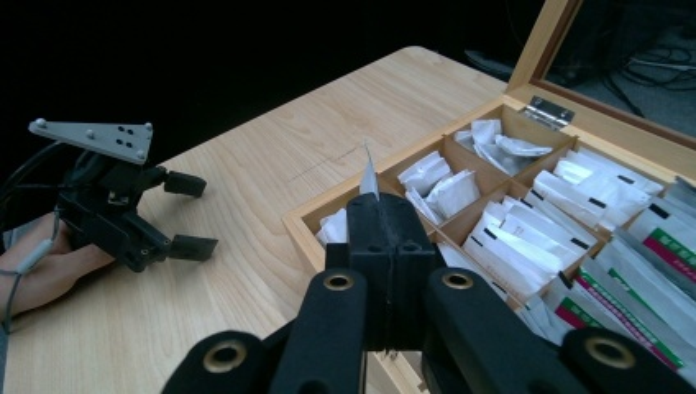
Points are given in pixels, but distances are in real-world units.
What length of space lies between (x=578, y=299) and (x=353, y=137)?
0.31m

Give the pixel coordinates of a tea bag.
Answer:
[370,174]

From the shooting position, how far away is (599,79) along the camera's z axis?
1422 mm

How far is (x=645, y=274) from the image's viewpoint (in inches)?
6.96

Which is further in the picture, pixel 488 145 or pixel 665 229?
pixel 488 145

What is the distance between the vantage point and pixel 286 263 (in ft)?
1.07

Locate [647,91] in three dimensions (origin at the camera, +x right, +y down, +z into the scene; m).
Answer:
(1.144, -0.403, 1.349)

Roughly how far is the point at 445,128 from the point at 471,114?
1.20 inches

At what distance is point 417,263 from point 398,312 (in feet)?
0.04

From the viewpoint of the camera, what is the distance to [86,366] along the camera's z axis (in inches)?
11.35

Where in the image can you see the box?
(460, 204)

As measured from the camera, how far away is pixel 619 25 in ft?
4.13

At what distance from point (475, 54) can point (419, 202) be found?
1.45 metres

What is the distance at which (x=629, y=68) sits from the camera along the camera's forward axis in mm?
1449

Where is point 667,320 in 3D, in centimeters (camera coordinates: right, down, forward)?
(14.8, 5.8, 16.5)

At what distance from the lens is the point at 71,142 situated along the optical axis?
250 millimetres

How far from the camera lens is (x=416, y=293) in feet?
0.26

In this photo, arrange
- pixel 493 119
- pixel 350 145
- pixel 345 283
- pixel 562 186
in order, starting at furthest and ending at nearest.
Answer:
pixel 350 145 > pixel 493 119 > pixel 562 186 > pixel 345 283

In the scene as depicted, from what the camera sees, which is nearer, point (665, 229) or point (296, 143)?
point (665, 229)
